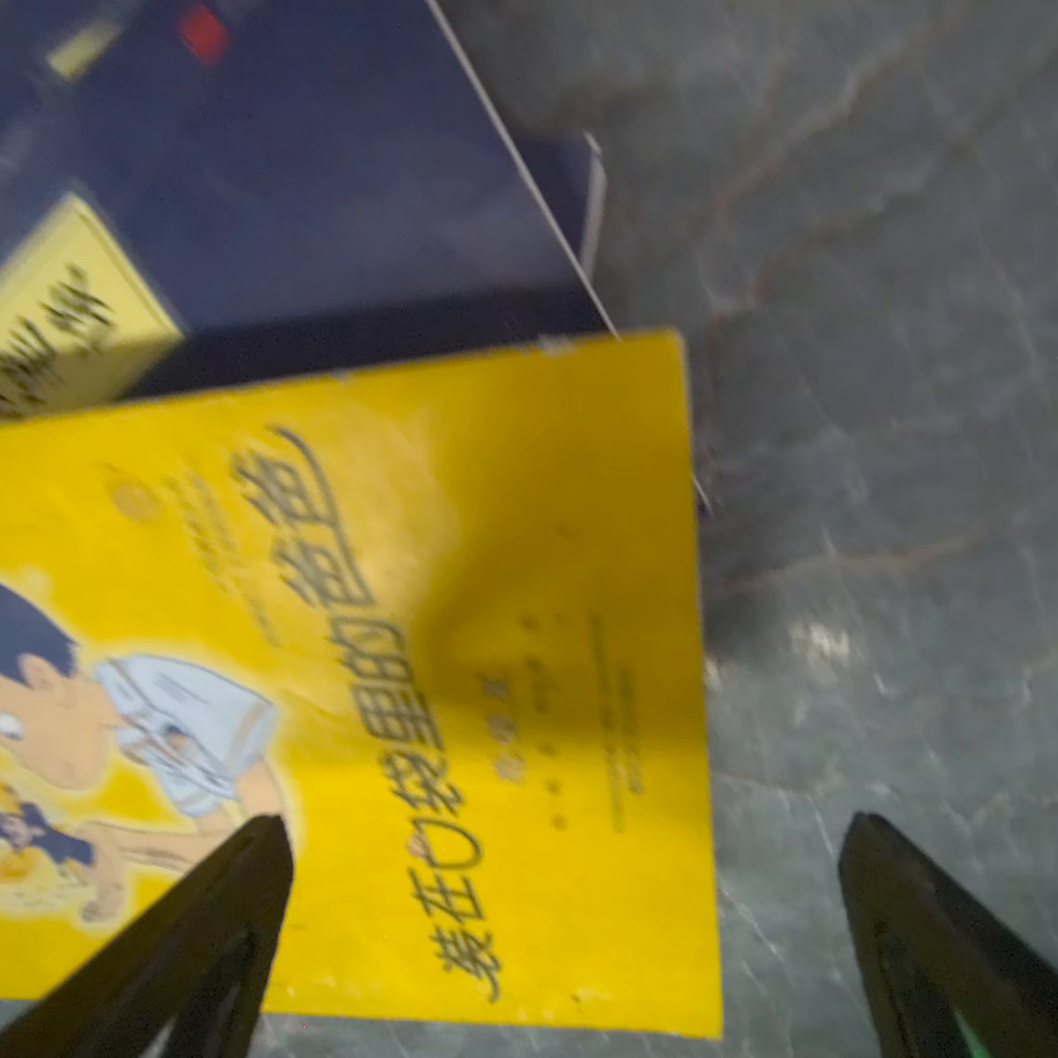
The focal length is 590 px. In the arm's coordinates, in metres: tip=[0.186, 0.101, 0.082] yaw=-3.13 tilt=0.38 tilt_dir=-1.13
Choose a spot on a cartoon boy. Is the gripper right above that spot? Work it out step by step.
Cartoon boy: pixel (4, 681)
Where the gripper would land: (581, 773)
Gap right in the picture ≈ -0.129 m
Gap up in the picture ≈ 0.010 m
Picture right, in the arm's axes = (cos(yaw), sin(yaw)) = (cos(-3.13), sin(-3.13)) = (-1.000, -0.012)
Picture up, in the arm's axes = (-sin(yaw), cos(yaw)) = (0.012, -1.000)
Move = gap right · picture right + gap up · picture up = -0.129 · (-1.000, -0.012) + 0.010 · (0.012, -1.000) = (0.129, -0.008) m
Goal = tip + move = (0.186, 0.101) + (0.129, -0.008) = (0.315, 0.093) m
Distance to move = √(0.129² + (-0.008)²) = 0.129 m
Lined up (within 0.02 m)? 0.129 ≥ 0.02, so no
